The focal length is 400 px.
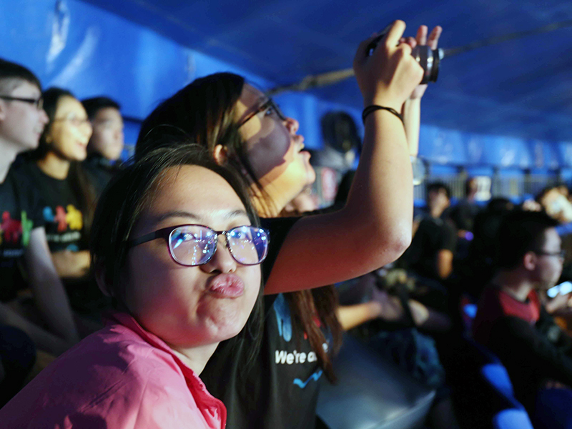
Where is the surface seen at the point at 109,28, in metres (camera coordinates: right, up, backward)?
(-1.26, 1.32, -2.87)

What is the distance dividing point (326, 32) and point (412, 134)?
8.96 ft

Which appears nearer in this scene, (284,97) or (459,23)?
(459,23)

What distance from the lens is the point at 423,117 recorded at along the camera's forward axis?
7.18m

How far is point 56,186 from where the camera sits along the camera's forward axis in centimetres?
203

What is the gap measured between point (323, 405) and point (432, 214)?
157 inches

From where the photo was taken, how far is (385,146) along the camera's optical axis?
747 mm

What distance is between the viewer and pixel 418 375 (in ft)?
5.78

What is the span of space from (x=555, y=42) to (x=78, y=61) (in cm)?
465

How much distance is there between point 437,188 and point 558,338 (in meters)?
2.81

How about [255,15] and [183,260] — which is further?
[255,15]

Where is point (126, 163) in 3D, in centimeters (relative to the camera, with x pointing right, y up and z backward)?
(-36, 11, -90)

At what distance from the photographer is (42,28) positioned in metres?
2.50

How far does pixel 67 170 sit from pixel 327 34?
2.43 m

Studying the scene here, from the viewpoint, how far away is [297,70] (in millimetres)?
4352

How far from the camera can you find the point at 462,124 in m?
8.04

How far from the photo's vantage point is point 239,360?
858 mm

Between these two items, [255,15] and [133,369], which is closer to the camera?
[133,369]

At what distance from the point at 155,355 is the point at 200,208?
0.80 ft

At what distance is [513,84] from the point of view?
18.4 ft

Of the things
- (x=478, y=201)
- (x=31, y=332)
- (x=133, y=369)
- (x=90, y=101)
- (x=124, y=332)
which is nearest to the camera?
(x=133, y=369)

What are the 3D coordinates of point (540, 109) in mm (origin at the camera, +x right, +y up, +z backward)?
(4687, 1931, -7441)

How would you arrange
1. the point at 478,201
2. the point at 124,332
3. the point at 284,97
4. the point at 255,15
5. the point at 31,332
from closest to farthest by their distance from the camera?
1. the point at 124,332
2. the point at 31,332
3. the point at 255,15
4. the point at 284,97
5. the point at 478,201
